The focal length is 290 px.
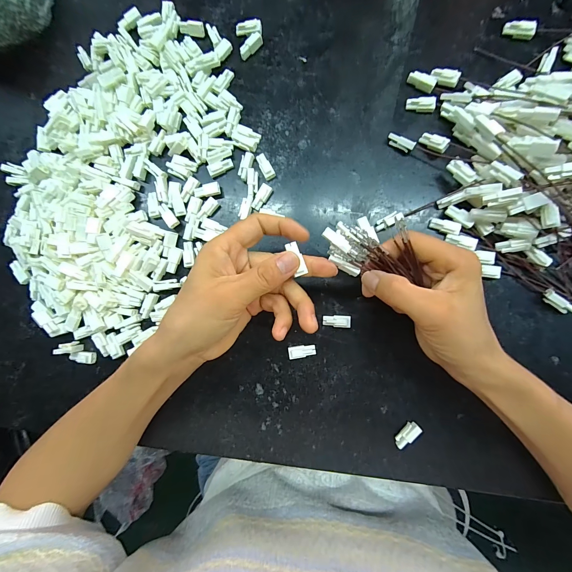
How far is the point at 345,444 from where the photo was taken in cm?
26.2

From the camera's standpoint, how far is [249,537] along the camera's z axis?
0.22 metres

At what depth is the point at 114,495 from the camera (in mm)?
957

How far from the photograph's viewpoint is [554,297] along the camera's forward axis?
24.5 centimetres

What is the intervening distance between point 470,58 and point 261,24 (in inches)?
8.03

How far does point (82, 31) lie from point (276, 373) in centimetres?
41.3

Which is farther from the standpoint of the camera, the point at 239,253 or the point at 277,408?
the point at 277,408

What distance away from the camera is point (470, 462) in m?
0.26

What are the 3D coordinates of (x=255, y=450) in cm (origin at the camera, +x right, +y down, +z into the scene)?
(-2.8, 15.4, 26.8)

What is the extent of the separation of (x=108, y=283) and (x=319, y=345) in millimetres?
212

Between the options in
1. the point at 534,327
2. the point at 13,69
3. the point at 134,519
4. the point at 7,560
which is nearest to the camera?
the point at 7,560

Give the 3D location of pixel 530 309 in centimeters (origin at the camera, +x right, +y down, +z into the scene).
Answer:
(21.6, 2.1, 25.3)

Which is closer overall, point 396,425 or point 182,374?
point 182,374

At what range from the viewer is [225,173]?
0.939 feet

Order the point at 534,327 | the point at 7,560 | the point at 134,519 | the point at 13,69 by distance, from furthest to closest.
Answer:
the point at 134,519 > the point at 13,69 > the point at 534,327 > the point at 7,560

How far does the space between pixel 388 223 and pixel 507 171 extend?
94 mm

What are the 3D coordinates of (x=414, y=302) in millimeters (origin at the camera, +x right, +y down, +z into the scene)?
(85, 11, 189)

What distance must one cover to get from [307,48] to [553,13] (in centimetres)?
22.7

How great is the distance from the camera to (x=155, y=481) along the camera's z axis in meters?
1.02

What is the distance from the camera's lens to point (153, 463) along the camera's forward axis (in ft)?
3.34

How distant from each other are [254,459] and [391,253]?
0.22 metres

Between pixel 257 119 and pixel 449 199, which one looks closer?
pixel 449 199

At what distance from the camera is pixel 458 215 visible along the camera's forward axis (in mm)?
254
